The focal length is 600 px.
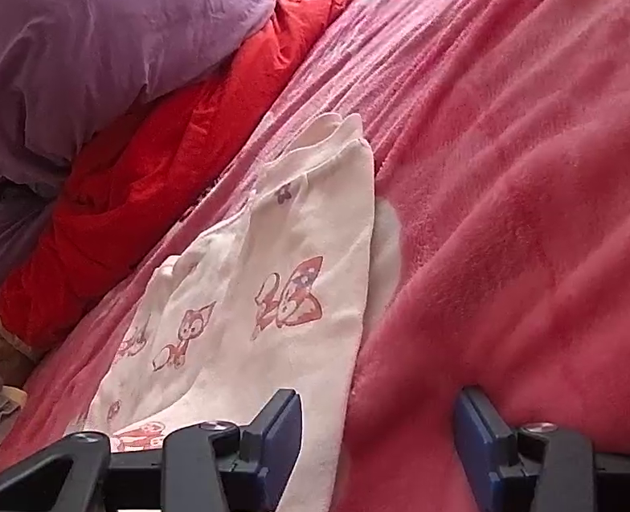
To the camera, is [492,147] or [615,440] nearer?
[615,440]

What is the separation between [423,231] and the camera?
0.672 ft

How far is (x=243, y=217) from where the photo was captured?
0.38m

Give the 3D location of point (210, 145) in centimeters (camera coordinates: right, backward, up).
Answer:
(-12.1, -67.2, 12.5)

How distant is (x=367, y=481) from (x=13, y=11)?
2.269ft

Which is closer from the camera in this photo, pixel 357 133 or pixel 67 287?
pixel 357 133

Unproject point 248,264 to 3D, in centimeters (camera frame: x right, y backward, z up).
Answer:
(-3.4, -30.9, -0.4)

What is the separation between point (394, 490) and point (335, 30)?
2.451 feet

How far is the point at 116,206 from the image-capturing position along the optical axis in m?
0.68

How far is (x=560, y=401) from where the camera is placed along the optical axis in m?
0.11

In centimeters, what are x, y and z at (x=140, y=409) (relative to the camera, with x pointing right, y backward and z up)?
(-9.7, -31.2, -8.3)

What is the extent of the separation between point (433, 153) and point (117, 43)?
1.713 feet

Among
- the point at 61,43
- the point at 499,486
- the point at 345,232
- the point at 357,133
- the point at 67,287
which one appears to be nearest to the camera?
the point at 499,486

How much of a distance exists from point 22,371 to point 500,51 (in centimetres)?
78.7

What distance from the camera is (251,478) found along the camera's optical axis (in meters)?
0.10

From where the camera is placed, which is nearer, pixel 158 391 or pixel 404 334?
pixel 404 334

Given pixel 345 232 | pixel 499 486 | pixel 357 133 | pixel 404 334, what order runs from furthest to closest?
pixel 357 133 → pixel 345 232 → pixel 404 334 → pixel 499 486

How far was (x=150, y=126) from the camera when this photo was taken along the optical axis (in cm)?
68.5

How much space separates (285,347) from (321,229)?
0.204ft

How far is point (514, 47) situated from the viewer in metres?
0.23

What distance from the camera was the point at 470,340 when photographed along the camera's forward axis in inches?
5.84

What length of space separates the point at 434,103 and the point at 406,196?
5.6 centimetres

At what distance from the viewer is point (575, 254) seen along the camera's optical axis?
136 mm
